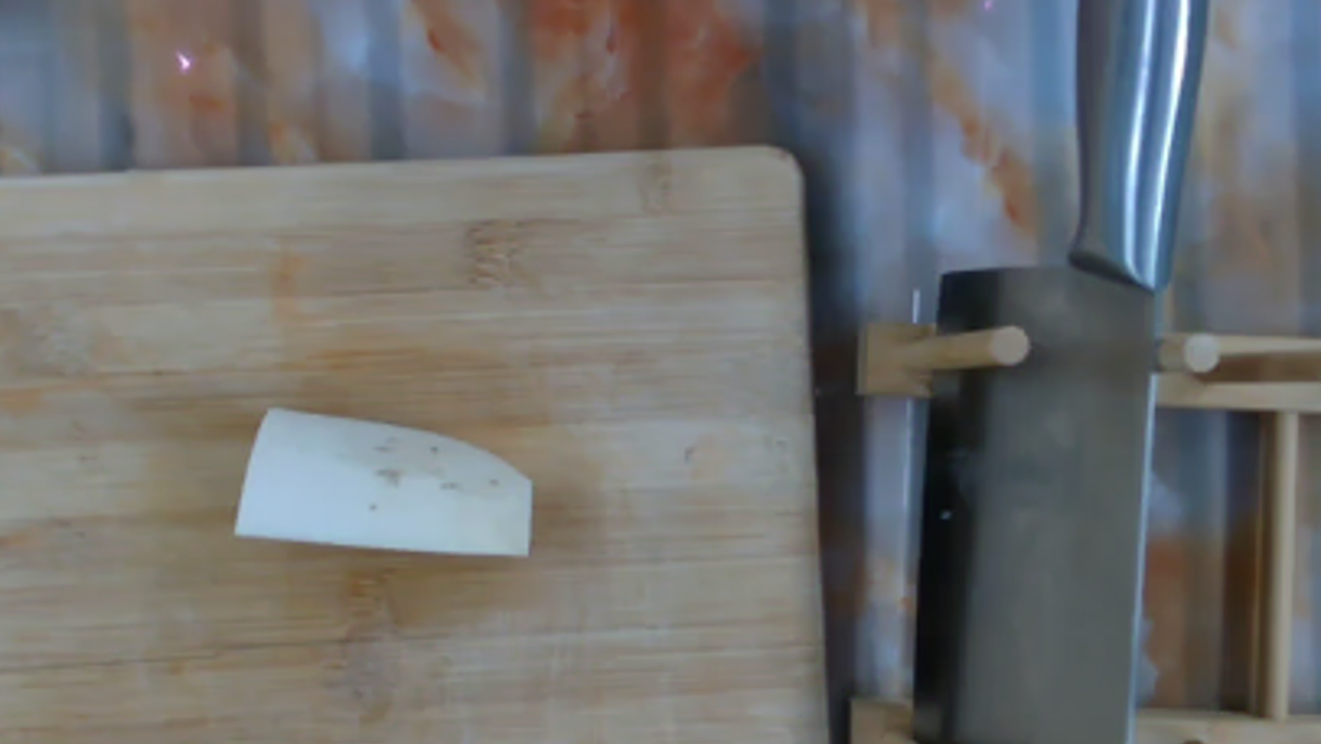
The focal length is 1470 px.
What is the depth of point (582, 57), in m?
0.45
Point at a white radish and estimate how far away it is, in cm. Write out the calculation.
Location: (357, 484)
Edge pixels: (248, 471), (530, 497)
Apparent size = √((530 - 248)² + (497 - 471)²) = 283 px
Real size ≈ 7.8 cm
Depth = focal length × real size / apparent size = 1470 × 7.8 / 283 = 40.5 cm
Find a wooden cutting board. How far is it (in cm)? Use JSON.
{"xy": [44, 699], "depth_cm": 42.8}
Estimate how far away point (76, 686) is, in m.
0.43
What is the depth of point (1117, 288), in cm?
36.9
